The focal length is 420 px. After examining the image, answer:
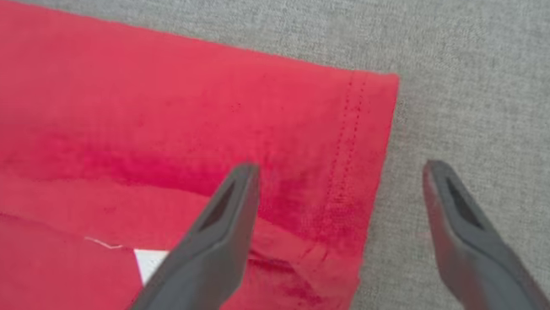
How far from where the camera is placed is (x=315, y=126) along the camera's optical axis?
165 millimetres

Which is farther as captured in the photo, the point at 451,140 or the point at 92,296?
the point at 92,296

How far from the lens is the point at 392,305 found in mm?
151

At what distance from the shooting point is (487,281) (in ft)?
0.221

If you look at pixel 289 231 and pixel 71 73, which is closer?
pixel 289 231

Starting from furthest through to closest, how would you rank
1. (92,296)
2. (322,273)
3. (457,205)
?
(92,296), (322,273), (457,205)

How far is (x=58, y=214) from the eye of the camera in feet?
0.606

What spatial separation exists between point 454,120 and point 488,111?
15 mm

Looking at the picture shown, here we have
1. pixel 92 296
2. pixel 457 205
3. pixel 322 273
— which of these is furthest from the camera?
pixel 92 296

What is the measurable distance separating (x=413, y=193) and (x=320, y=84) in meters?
0.057

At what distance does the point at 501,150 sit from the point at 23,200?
19.6cm

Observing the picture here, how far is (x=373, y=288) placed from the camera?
6.05 inches

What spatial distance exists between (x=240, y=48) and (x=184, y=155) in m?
0.050

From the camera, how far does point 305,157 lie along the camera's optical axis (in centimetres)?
16.5

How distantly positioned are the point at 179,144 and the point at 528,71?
0.146 meters

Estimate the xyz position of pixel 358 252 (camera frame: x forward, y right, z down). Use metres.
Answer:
(0.158, 0.032, 0.038)

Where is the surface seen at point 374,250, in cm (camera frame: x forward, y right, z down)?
(15.6, 3.8, 3.7)

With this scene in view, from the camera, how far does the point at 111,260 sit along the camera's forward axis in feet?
0.590

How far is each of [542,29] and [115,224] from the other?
0.192 metres

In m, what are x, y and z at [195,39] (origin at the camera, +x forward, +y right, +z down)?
(0.186, -0.033, -0.049)

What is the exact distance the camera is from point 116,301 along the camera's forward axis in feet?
0.578

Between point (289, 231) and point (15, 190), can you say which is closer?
point (289, 231)

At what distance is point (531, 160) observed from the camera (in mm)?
149
